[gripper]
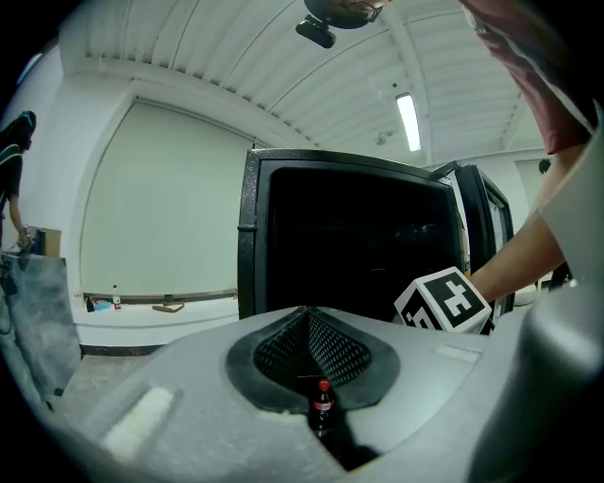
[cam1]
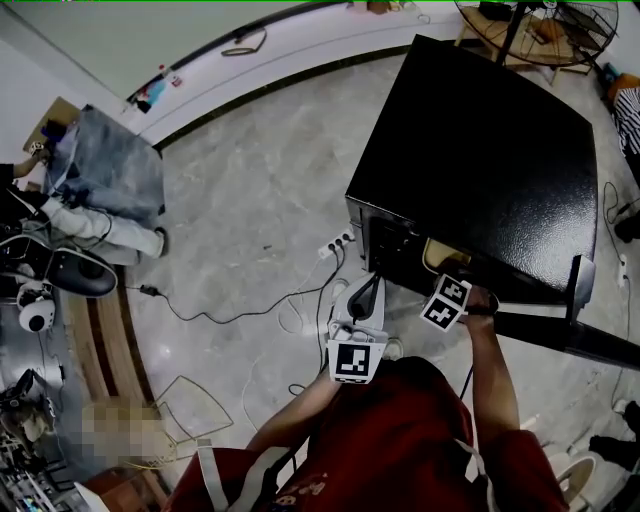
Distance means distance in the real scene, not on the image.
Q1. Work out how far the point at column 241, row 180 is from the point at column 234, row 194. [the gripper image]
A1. 0.22 metres

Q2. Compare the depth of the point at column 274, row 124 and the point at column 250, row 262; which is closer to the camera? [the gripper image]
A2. the point at column 250, row 262

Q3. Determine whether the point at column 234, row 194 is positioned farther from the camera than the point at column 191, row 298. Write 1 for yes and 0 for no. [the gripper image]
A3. 1

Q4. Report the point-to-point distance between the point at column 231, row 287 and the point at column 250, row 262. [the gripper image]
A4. 1.65 metres

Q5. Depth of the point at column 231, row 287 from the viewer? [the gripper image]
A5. 1.50 metres

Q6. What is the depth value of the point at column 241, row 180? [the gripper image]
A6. 1.66 metres

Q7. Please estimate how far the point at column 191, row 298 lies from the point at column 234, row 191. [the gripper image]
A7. 1.29 metres

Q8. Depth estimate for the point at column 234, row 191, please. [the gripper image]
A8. 1.59 metres

